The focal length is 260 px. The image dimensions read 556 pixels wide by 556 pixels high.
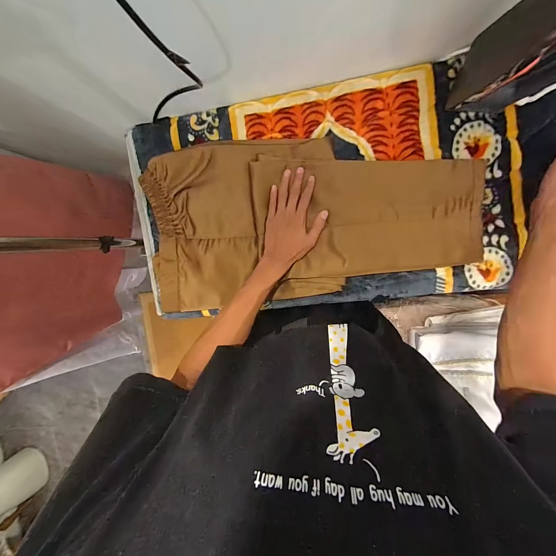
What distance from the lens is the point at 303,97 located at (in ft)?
1.57

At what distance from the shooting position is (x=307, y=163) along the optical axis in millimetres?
481

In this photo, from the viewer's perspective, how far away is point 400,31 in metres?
0.39

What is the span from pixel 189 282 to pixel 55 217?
0.31 metres

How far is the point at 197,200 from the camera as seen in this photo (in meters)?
0.51

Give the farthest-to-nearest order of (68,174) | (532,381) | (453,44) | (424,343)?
(424,343) > (68,174) > (453,44) > (532,381)

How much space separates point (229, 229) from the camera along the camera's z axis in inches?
20.18

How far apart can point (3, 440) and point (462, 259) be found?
266.7 centimetres

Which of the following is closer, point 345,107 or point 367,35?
point 367,35

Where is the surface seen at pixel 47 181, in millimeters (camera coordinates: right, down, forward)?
(-439, -184, 496)

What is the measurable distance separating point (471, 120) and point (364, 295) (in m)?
0.35

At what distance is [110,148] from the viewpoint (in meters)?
0.78

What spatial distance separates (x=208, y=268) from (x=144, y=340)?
1383 millimetres

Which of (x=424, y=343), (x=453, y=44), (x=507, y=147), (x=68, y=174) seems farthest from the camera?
(x=424, y=343)

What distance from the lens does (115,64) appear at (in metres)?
0.44

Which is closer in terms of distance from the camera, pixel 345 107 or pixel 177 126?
pixel 345 107

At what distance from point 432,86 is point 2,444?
2806 mm

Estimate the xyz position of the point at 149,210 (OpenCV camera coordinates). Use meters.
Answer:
(-0.268, -0.141, 0.544)

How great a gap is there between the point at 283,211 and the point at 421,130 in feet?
0.91

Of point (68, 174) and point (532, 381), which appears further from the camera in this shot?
point (68, 174)

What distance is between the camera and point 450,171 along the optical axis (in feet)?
1.46

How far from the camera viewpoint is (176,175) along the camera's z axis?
50.2 centimetres

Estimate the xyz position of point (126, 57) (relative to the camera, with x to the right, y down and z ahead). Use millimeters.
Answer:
(-257, -374, 441)
